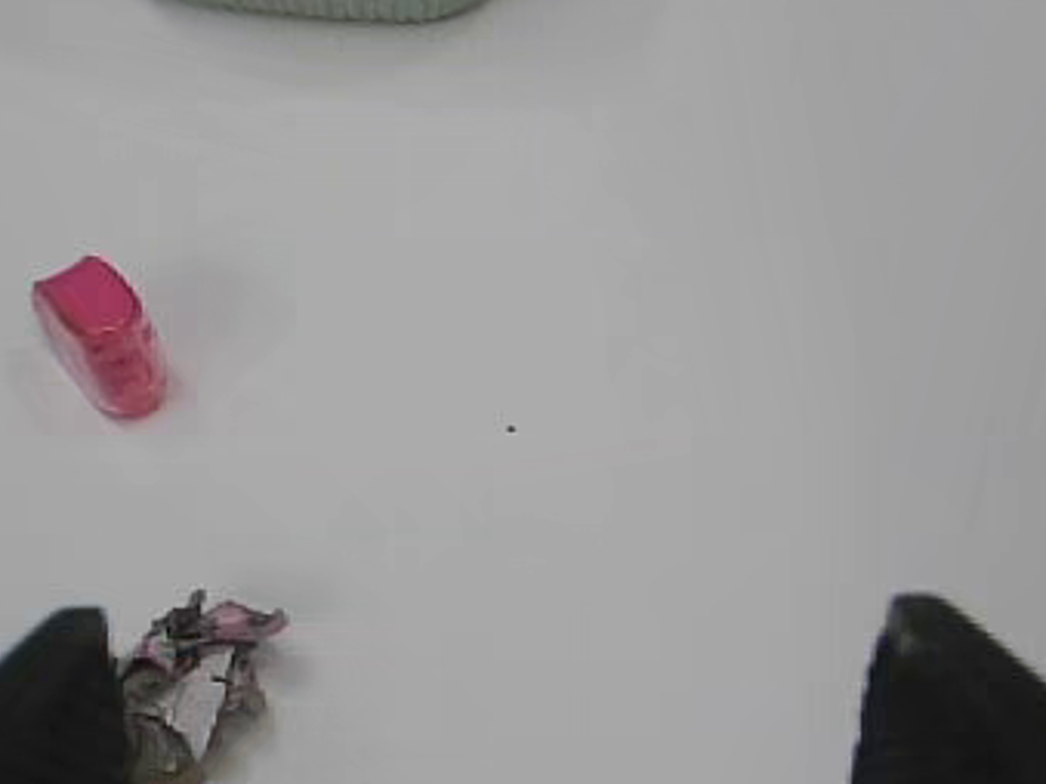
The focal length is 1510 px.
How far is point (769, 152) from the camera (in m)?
0.461
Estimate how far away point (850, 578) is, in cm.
37.5
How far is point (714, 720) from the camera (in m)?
0.352
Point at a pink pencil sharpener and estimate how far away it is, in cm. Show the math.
Pixel: (97, 334)
Endpoints: (68, 269), (143, 418)
Apparent size = √((143 − 68)² + (418 − 269)²) = 167 px
True size ≈ 4.3 cm
Depth = focal length × true size / apparent size = 1510 × 4.3 / 167 = 38.9 cm
